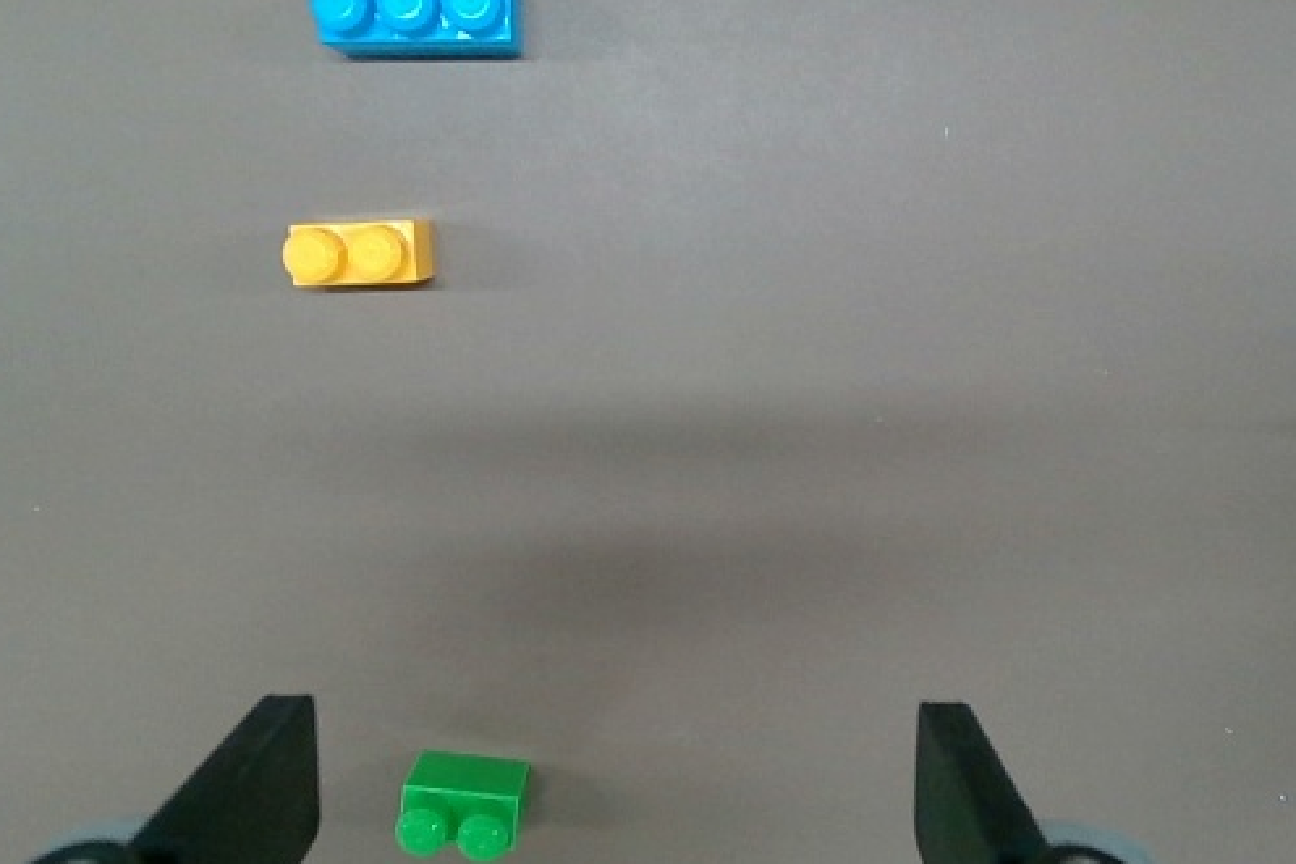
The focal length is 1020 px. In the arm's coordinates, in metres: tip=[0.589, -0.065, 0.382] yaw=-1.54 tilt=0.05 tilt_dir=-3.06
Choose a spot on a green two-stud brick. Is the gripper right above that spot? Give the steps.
Green two-stud brick: pixel (464, 799)
Spot straight below the gripper: (665, 355)
Error right in the image: about -0.111 m
Error up in the image: about -0.229 m
Image right, in the arm's axes = (cos(yaw), sin(yaw)) = (cos(-1.54), sin(-1.54)) = (0.031, -1.000)
Image up, in the arm's axes = (-sin(yaw), cos(yaw)) = (1.000, 0.031)
Move = error right * image right + error up * image up = -0.111 * (0.031, -1.000) + (-0.229) * (1.000, 0.031) = (-0.232, 0.104) m
Goal = tip + move = (0.589, -0.065) + (-0.232, 0.104) = (0.357, 0.039) m
Distance to move = sqrt((-0.232)^2 + 0.104^2) = 0.254 m
Lined up (within 0.02 m)? 0.254 >= 0.02, so no
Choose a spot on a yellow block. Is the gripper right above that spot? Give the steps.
Yellow block: pixel (391, 250)
Spot straight below the gripper: (665, 355)
Error right in the image: about -0.132 m
Error up in the image: about 0.062 m
Image right, in the arm's axes = (cos(yaw), sin(yaw)) = (cos(-1.54), sin(-1.54)) = (0.031, -1.000)
Image up, in the arm's axes = (-sin(yaw), cos(yaw)) = (1.000, 0.031)
Move = error right * image right + error up * image up = -0.132 * (0.031, -1.000) + 0.062 * (1.000, 0.031) = (0.058, 0.134) m
Goal = tip + move = (0.589, -0.065) + (0.058, 0.134) = (0.647, 0.069) m
Distance to move = sqrt(0.058^2 + 0.134^2) = 0.146 m
Lined up (within 0.02 m)? 0.146 >= 0.02, so no
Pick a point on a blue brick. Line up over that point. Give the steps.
Blue brick: pixel (373, 14)
Spot straight below the gripper: (665, 355)
Error right in the image: about -0.137 m
Error up in the image: about 0.175 m
Image right, in the arm's axes = (cos(yaw), sin(yaw)) = (cos(-1.54), sin(-1.54)) = (0.031, -1.000)
Image up, in the arm's axes = (-sin(yaw), cos(yaw)) = (1.000, 0.031)
Move = error right * image right + error up * image up = -0.137 * (0.031, -1.000) + 0.175 * (1.000, 0.031) = (0.171, 0.142) m
Goal = tip + move = (0.589, -0.065) + (0.171, 0.142) = (0.760, 0.077) m
Distance to move = sqrt(0.171^2 + 0.142^2) = 0.222 m
Lined up already (within 0.02 m)? 0.222 >= 0.02, so no
